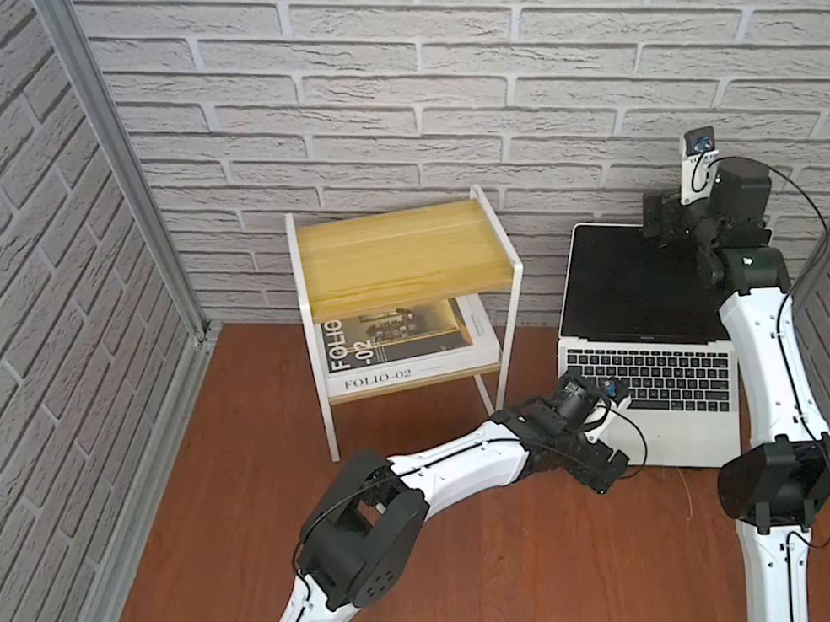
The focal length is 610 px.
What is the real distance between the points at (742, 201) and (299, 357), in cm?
56.7
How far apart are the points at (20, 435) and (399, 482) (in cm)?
52.3
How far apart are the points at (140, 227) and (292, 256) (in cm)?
40.9
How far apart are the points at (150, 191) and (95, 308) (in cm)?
23.7
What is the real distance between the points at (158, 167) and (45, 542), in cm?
60.2
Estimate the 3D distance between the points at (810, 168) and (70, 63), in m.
1.125
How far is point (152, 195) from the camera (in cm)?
102.9
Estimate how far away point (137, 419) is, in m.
1.055
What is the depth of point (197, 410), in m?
1.108
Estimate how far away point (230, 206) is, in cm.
105.8
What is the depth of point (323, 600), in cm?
58.2
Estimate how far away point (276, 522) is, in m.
0.957
